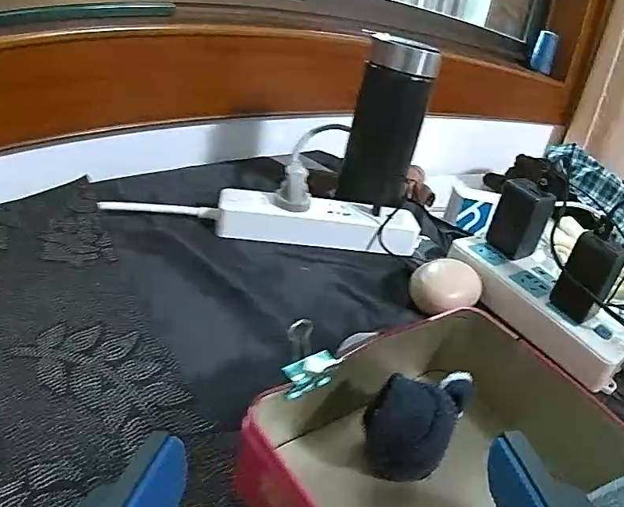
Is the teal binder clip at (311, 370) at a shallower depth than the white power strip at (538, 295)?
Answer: Yes.
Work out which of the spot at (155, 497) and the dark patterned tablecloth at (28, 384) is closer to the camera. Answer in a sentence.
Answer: The spot at (155, 497) is closest.
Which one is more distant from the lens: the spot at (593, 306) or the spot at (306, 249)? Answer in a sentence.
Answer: It would be the spot at (306, 249).
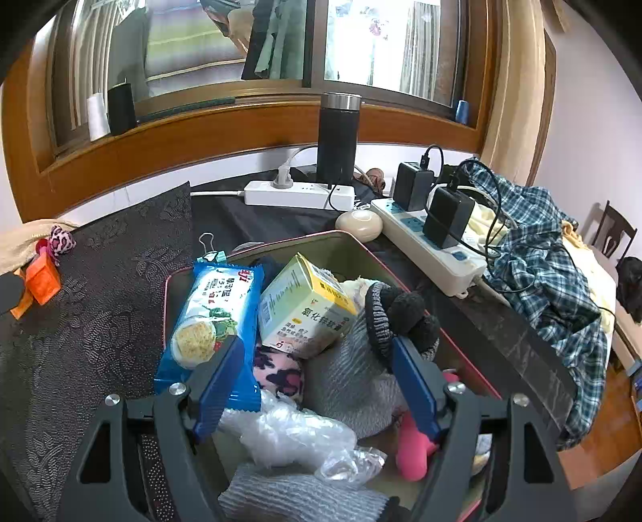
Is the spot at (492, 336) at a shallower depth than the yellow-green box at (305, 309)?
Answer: No.
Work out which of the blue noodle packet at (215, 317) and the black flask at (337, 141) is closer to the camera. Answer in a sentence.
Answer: The blue noodle packet is closest.
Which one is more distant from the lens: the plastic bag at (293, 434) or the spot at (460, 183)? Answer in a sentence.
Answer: It would be the spot at (460, 183).
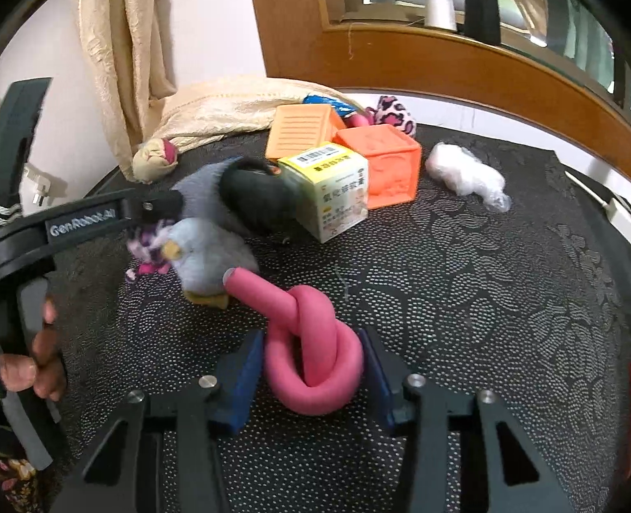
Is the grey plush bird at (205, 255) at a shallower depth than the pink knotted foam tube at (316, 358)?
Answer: No.
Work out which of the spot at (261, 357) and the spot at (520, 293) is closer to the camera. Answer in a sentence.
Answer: The spot at (261, 357) is closest.
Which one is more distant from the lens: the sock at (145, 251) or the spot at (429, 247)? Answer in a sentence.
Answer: It would be the spot at (429, 247).
